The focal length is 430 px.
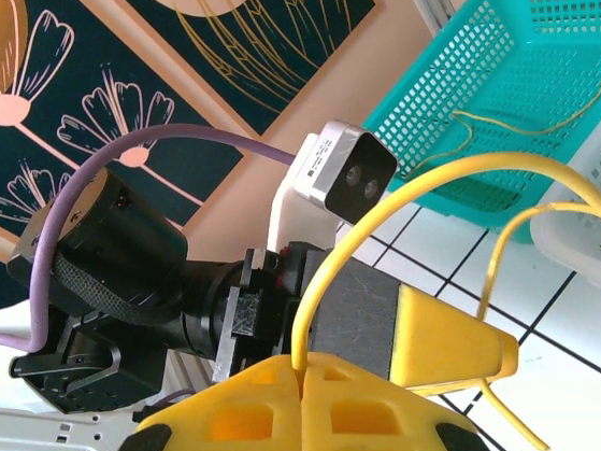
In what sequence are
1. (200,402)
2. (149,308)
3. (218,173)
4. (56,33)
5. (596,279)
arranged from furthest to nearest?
(218,173) → (56,33) → (596,279) → (149,308) → (200,402)

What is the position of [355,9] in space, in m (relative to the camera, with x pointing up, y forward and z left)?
(0.369, 0.721, -0.093)

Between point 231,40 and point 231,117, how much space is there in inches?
4.60

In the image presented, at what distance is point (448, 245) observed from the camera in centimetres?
49.9

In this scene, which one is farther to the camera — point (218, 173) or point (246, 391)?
point (218, 173)

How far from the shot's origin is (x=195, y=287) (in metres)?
0.224

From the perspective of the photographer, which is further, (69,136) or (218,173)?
(218,173)

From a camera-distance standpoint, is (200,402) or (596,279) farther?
(596,279)

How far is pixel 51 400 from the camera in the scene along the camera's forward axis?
9.83 inches

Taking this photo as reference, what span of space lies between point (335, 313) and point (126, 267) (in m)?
0.105

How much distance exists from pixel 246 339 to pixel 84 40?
0.548 meters

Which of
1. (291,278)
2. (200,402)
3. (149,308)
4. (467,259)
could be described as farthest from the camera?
(467,259)

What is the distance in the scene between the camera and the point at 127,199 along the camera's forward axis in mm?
198

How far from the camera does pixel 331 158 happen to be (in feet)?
0.657

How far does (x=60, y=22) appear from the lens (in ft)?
1.743

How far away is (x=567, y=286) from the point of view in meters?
0.395

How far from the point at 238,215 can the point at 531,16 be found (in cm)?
52.4

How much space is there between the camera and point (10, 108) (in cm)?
53.6

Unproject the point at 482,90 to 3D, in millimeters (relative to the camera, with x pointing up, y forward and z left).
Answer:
(187, 592, -253)

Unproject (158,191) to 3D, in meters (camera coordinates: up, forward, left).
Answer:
(0.055, 0.667, 0.225)

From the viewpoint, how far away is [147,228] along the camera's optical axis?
20.5cm

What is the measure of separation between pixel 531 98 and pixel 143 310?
1.761 feet

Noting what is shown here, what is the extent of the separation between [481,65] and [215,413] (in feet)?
2.080
